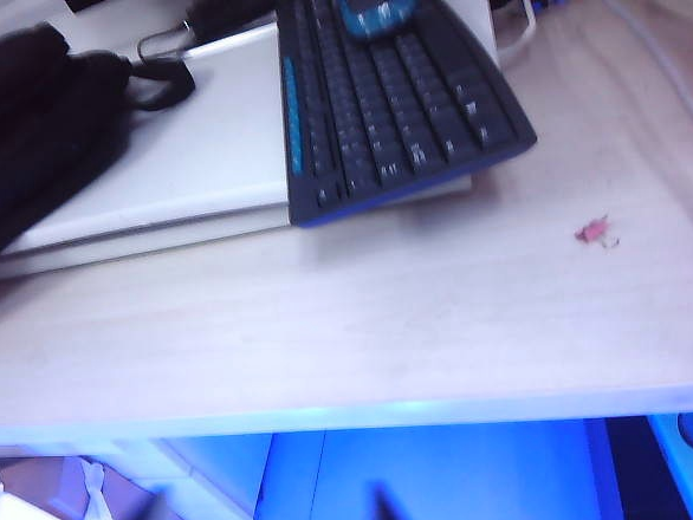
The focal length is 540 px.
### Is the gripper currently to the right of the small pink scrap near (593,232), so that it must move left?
no

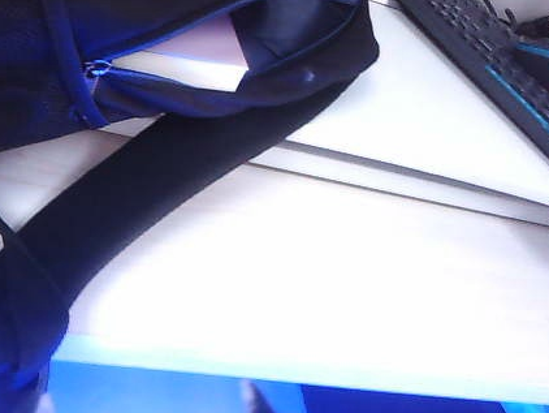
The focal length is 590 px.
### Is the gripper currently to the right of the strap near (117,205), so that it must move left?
yes

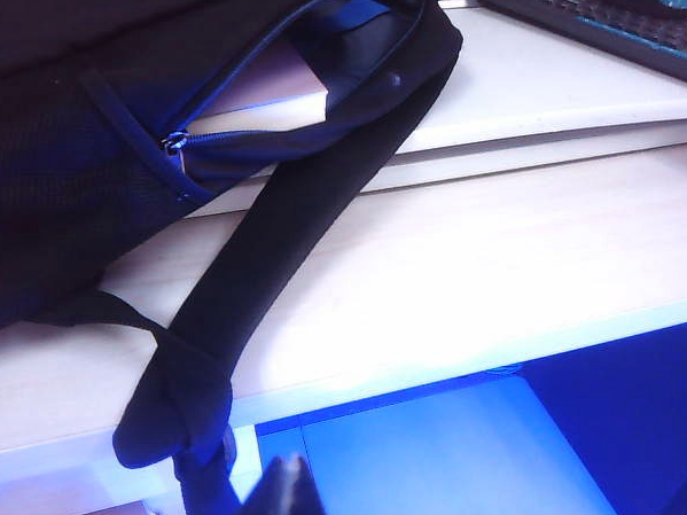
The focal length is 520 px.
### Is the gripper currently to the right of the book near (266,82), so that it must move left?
yes

